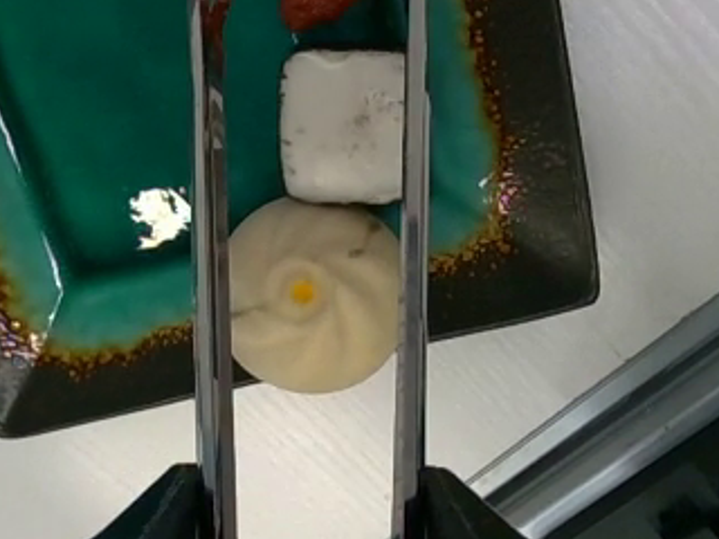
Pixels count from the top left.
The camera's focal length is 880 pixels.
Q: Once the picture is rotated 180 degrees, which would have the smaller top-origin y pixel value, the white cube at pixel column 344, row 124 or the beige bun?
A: the beige bun
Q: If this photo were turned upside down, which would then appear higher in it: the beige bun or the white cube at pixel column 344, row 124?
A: the beige bun
